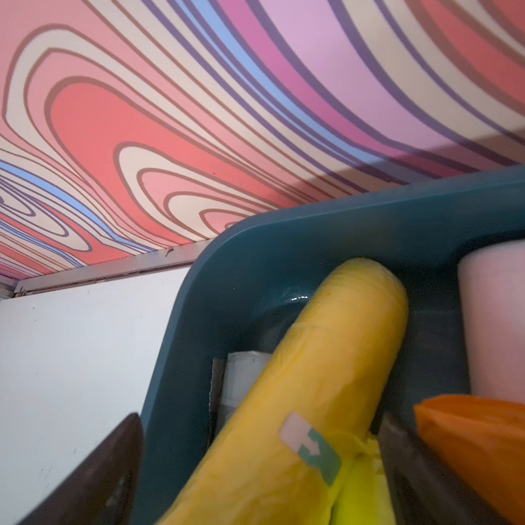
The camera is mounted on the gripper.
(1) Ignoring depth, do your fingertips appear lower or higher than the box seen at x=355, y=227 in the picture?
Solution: The fingertips are lower in the picture.
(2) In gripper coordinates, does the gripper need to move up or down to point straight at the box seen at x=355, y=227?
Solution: The gripper should go up.
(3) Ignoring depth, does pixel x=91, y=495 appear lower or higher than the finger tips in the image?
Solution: Pixel x=91, y=495 is lower in the image.
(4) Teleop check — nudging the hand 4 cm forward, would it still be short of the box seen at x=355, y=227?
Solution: yes
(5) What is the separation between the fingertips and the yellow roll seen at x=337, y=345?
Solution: 52 mm in a straight line.
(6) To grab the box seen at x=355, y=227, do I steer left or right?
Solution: Right, I think.
